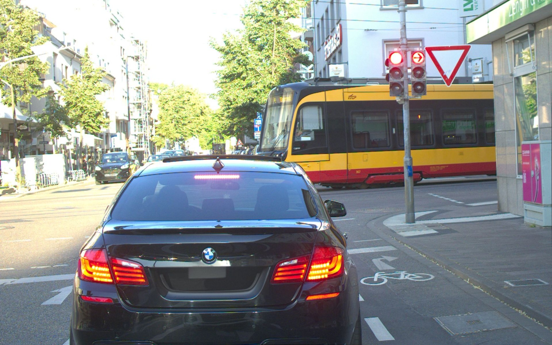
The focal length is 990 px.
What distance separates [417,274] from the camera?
11262mm

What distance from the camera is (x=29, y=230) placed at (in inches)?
743

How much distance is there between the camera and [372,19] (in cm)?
4668

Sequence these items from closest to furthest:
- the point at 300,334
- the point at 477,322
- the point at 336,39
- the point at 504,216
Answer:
the point at 300,334
the point at 477,322
the point at 504,216
the point at 336,39

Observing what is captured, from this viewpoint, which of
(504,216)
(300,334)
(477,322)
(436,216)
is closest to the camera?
(300,334)

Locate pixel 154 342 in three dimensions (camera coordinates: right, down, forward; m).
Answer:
(-0.68, 0.97, 5.57)

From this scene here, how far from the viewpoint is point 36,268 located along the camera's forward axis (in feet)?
43.1

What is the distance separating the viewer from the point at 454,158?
32218 mm

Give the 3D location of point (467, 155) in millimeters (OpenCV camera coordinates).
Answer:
(6360, -447, 32462)

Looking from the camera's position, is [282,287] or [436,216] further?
[436,216]

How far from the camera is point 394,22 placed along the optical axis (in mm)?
46679

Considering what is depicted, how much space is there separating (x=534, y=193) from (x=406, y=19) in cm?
3164

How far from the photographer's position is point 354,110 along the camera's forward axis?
3065cm

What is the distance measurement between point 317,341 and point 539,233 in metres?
10.0

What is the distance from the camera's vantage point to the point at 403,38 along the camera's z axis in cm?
4672

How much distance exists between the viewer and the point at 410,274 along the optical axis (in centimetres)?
1132

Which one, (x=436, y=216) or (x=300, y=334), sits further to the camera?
(x=436, y=216)

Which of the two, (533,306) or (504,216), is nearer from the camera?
(533,306)

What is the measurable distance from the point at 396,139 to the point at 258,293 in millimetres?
28499

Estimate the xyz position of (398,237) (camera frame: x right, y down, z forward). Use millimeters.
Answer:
(2002, 1091, 15835)

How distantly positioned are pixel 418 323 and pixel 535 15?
8145 mm

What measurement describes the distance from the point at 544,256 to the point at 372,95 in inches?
751

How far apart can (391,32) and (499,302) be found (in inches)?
1516
